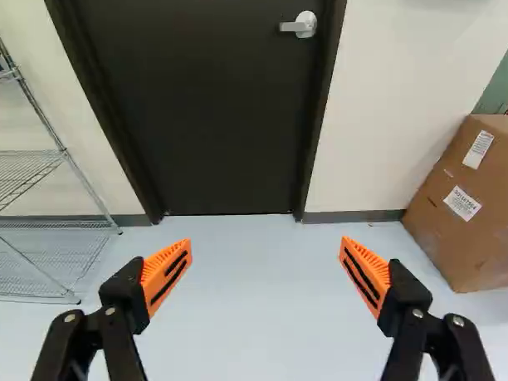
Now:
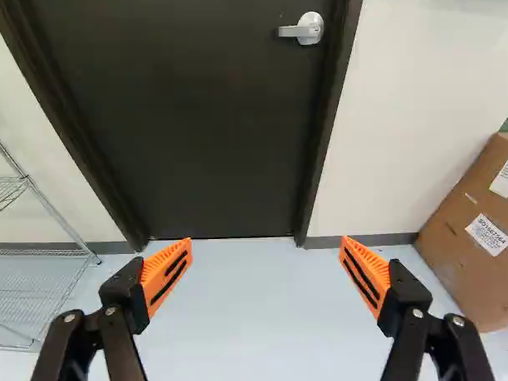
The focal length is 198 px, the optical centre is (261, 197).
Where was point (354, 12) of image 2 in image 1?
[340, 11]
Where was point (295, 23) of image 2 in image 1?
[294, 20]
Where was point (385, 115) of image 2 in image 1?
[370, 99]
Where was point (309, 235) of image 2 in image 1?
[306, 210]
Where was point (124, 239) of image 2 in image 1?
[143, 212]
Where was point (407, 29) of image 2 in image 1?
[386, 25]
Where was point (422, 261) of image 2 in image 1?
[408, 234]
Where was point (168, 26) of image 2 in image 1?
[190, 24]
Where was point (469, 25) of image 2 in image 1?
[438, 20]
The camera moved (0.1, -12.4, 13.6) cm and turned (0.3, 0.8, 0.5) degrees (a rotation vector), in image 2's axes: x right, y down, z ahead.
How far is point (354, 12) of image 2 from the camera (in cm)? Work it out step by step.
In image 1: (340, 11)
Lens distortion: too large to triangulate
Estimated depth ≈ 51.1 cm
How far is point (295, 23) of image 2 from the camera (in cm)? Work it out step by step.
In image 1: (294, 20)
Lens distortion: small
Without the rotation = (294, 20) rotated by (-0.3, -0.8, -0.5) degrees = (289, 22)
Parallax in x = 289 - 295 = -6 px, too small to triangulate
Estimated depth ≈ 59.0 cm
